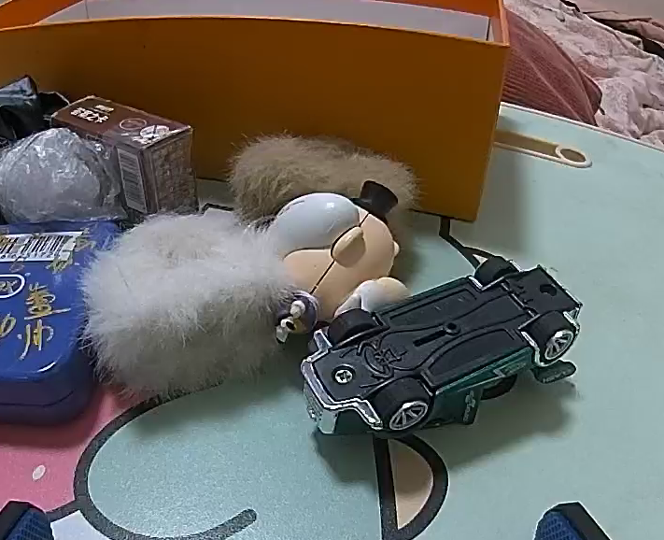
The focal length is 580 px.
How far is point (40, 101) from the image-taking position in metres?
0.18

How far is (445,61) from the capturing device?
156mm

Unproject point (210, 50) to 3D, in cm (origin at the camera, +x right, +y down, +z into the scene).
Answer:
(-3.7, -6.9, 16.9)

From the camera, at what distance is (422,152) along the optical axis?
0.18 meters

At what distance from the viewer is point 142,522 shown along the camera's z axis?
108 mm

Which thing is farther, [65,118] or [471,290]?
[65,118]

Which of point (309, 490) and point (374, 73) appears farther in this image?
point (374, 73)

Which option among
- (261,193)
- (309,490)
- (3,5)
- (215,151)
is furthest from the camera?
(3,5)

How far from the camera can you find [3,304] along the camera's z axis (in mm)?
127

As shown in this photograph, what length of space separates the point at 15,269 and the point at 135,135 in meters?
0.05

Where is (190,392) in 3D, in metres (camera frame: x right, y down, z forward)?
(-0.035, 0.030, 0.135)

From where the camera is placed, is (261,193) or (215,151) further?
(215,151)

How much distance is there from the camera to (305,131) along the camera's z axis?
180 millimetres

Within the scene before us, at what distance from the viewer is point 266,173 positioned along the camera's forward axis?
0.16 m

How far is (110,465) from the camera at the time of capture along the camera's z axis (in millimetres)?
118

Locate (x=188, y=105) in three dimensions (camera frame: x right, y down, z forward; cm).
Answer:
(-4.7, -5.6, 18.2)

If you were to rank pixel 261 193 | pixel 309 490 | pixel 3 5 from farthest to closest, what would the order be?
pixel 3 5
pixel 261 193
pixel 309 490

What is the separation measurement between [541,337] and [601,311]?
5.8cm

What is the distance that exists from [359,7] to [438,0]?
0.129ft

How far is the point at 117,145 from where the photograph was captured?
0.15m

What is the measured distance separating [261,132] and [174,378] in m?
0.09

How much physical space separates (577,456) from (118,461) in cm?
11.0

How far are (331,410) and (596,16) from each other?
1.33 metres
